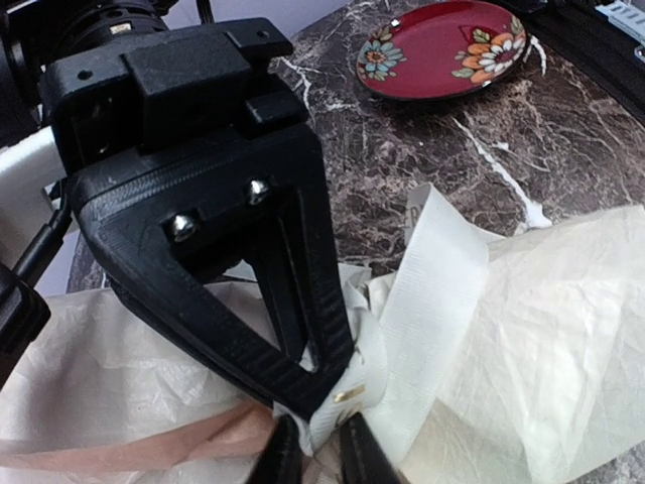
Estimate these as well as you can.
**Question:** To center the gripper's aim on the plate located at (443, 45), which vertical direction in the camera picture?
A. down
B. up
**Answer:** B

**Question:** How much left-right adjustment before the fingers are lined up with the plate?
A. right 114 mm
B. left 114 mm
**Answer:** A

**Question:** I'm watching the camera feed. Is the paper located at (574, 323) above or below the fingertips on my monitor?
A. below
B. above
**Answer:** B

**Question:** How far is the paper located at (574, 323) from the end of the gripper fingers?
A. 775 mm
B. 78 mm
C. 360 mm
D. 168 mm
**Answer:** B

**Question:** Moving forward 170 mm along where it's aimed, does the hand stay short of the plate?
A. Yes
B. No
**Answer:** A

